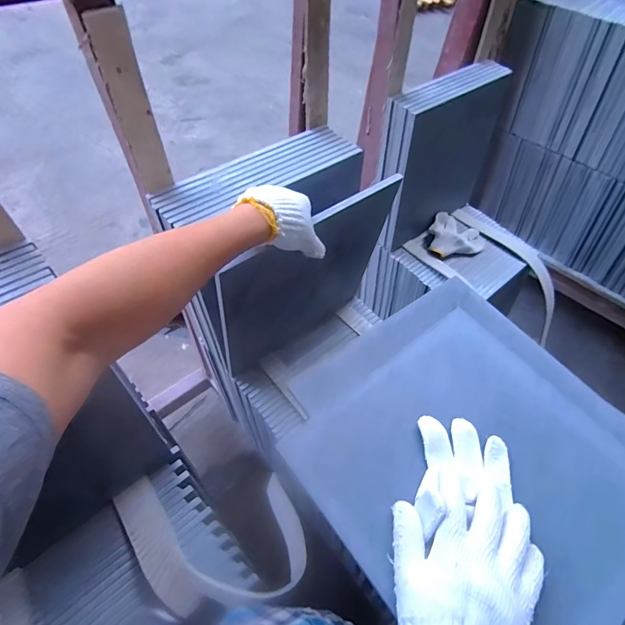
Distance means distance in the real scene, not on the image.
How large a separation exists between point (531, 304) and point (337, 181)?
71.6 centimetres

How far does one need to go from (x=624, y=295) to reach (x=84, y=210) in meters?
2.016

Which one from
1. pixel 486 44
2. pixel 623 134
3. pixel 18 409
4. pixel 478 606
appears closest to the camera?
pixel 18 409

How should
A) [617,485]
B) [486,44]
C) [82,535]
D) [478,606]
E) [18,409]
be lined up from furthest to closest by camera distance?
[486,44] → [82,535] → [617,485] → [478,606] → [18,409]

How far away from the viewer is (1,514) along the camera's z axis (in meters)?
0.170

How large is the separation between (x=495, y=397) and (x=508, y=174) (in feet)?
3.520

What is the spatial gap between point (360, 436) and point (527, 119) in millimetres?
1173

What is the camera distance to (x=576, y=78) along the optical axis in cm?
102.4

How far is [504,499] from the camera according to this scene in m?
0.365

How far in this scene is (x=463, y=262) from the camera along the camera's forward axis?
0.890 metres

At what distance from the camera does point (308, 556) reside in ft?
1.949

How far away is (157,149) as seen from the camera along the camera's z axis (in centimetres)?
46.1

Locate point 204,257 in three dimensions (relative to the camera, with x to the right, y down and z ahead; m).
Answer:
(-0.092, -0.047, 0.324)

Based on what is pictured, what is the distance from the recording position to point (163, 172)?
479mm

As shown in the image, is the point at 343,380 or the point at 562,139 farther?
the point at 562,139

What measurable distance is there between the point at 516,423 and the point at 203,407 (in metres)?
0.896

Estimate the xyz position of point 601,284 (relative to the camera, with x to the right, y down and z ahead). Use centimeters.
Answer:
(95.7, -9.2, 126.7)

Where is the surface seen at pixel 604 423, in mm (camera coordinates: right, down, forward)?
(340, 129, 446)

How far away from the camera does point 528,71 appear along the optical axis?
107.3 cm

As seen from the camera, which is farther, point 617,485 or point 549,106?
point 549,106

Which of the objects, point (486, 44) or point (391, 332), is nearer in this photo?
point (391, 332)

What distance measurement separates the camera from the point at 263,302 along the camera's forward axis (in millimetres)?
539

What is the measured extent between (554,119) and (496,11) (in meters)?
0.491
